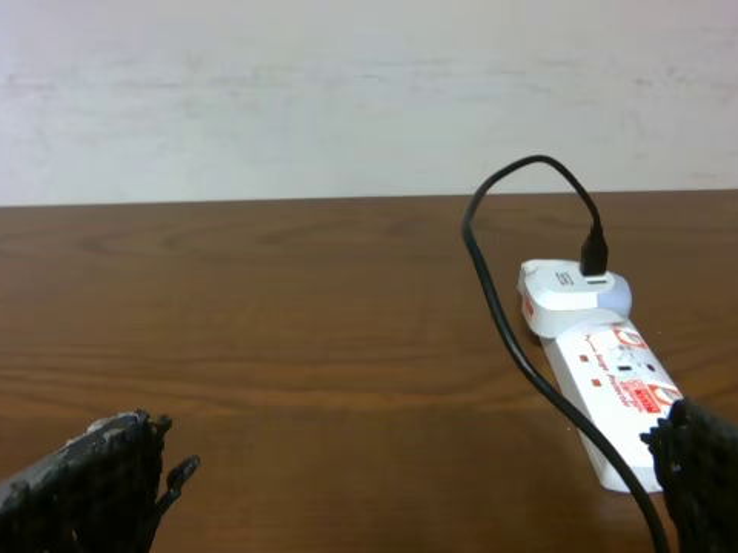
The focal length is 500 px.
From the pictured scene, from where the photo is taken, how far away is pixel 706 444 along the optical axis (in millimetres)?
75

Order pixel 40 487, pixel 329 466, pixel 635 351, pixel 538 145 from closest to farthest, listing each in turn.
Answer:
1. pixel 40 487
2. pixel 329 466
3. pixel 635 351
4. pixel 538 145

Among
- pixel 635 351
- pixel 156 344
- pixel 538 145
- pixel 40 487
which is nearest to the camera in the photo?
pixel 40 487

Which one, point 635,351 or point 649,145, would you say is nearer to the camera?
point 635,351

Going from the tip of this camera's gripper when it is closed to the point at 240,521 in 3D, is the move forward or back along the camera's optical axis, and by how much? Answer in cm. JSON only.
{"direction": "forward", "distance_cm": 16.6}

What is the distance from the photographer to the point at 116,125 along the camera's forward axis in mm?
566

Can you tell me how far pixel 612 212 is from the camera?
1.788ft

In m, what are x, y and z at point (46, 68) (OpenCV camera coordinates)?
(-0.337, -0.219, 0.539)

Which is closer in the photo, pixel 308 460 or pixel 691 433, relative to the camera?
pixel 691 433

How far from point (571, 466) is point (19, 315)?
0.441m

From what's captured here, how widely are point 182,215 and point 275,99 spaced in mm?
171

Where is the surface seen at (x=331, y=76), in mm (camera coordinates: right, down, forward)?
(-39, -211, 526)

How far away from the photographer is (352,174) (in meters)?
0.582

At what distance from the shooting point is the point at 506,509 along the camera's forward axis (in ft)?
0.838

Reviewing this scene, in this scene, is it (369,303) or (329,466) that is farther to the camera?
(369,303)

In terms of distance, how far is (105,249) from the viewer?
0.522 meters

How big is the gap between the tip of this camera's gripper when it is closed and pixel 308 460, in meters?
0.212

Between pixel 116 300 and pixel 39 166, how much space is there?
26.8cm

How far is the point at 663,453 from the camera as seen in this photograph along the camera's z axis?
8.4 cm

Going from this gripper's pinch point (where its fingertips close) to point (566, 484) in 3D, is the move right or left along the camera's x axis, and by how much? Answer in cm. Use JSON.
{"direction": "right", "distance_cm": 10.2}

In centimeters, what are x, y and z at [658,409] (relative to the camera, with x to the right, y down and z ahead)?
(16.4, 7.5, 27.0)

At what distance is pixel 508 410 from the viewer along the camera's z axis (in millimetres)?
311

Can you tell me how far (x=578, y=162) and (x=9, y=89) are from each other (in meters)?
0.634

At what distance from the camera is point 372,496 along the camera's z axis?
0.876 feet

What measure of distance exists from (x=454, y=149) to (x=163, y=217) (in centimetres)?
34.1

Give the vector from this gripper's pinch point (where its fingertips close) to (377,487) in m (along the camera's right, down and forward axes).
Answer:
(0.000, 0.081, 0.177)

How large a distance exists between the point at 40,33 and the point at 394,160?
383mm
